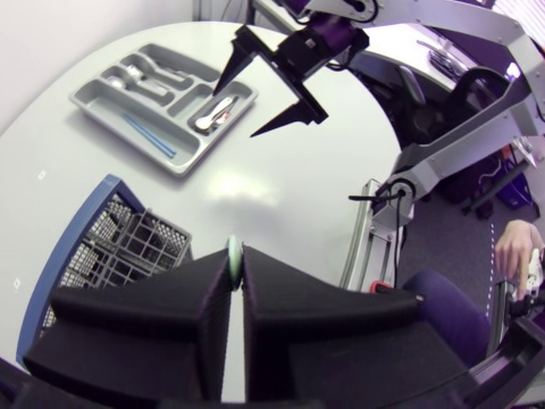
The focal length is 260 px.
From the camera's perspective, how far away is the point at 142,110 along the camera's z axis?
46.0 cm

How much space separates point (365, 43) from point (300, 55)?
105 millimetres

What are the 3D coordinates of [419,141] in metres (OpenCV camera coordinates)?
(0.617, -0.244, 0.921)

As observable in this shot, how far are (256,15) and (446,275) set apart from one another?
1967mm

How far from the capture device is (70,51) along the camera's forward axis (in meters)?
0.50

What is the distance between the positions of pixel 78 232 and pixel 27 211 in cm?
36.1

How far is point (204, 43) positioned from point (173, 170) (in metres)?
0.51

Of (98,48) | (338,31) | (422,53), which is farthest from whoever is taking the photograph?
(422,53)

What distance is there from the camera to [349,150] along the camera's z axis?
0.56 m

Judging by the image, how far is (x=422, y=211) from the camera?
1.48 m

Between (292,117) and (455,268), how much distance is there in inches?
65.69

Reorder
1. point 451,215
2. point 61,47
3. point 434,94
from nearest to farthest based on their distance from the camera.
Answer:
point 61,47, point 434,94, point 451,215

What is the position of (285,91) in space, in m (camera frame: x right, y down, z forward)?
(0.039, -0.287, 0.614)

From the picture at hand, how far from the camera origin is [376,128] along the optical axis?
0.63 metres

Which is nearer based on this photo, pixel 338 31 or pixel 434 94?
pixel 338 31

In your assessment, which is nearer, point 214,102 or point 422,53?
point 214,102

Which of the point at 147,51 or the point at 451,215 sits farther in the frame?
the point at 451,215

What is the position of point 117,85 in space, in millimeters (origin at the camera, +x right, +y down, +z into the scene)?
(-367, -283, 487)

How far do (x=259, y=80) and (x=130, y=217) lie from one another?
506 millimetres

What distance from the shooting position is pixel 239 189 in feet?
1.51

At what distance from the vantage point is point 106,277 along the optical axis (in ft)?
0.76

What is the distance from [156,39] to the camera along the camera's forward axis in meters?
0.64

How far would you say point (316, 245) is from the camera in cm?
44.3
